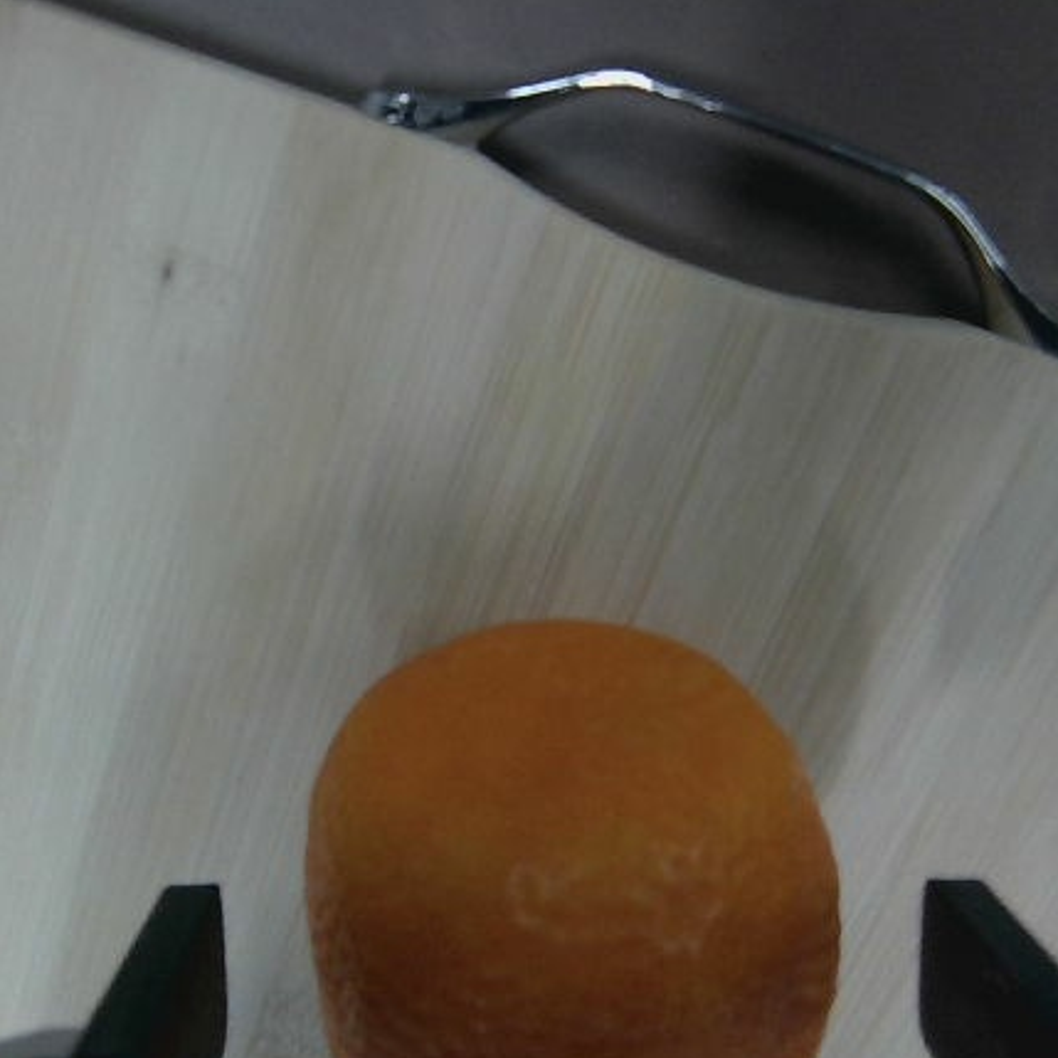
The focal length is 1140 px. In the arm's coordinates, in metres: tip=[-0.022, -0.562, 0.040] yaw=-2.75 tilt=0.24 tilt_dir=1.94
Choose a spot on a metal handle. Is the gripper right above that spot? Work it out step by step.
Metal handle: at (617, 80)
Going straight down, the gripper lands at: (549, 799)
Error right in the picture ≈ 0.009 m
Error up in the picture ≈ 0.111 m
Picture right, in the arm's axes = (cos(yaw), sin(yaw)) = (cos(-2.75), sin(-2.75)) = (-0.924, -0.382)
Picture up, in the arm's axes = (-sin(yaw), cos(yaw)) = (0.382, -0.924)
Move = error right × picture right + error up × picture up = 0.009 × (-0.924, -0.382) + 0.111 × (0.382, -0.924) = (0.034, -0.106) m
New position = tip + move = (-0.022, -0.562) + (0.034, -0.106) = (0.012, -0.668) m
Length of the move = √(0.034² + (-0.106)²) = 0.111 m
Lined up (within 0.02 m)? 0.111 ≥ 0.02, so no
